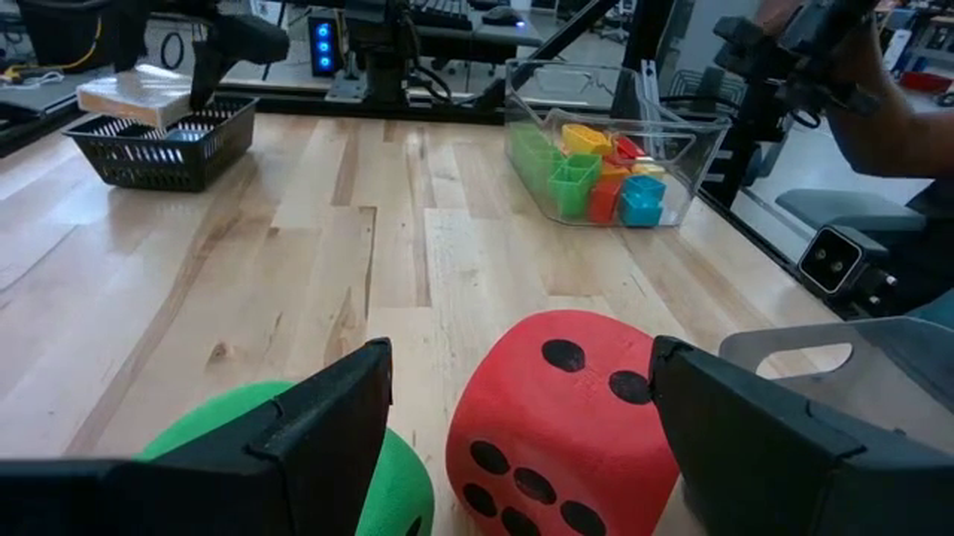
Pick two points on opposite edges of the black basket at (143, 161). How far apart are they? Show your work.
Actual size ≈ 15.3 cm
Edge pixels: (92, 163), (252, 137)
Apparent size = √((252 - 92)² + (163 - 137)²) = 162 px
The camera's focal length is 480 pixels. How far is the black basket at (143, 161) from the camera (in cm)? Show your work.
Depth = focal length × actual size / apparent size = 480 × 15.3 / 162 = 45.3 cm
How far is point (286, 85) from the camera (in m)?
0.722
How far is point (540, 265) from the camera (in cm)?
39.7
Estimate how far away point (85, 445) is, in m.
0.224
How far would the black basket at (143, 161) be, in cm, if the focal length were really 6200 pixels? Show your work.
Depth = focal length × actual size / apparent size = 6200 × 15.3 / 162 = 585.6 cm
